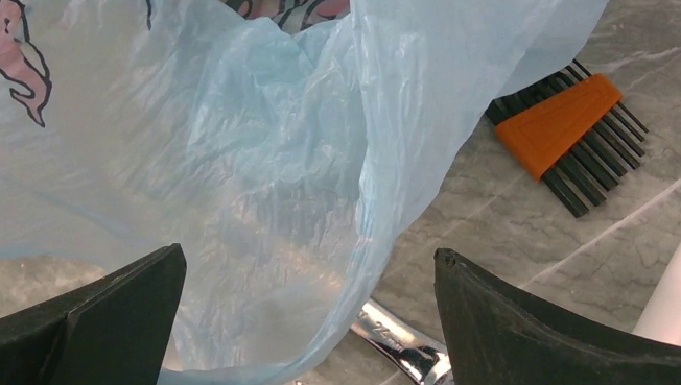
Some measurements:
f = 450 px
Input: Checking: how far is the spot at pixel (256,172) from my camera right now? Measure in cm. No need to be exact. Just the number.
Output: 25
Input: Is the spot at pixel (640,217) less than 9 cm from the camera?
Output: no
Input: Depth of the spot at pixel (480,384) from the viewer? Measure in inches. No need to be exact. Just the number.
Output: 4
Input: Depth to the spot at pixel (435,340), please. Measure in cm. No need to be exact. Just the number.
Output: 21
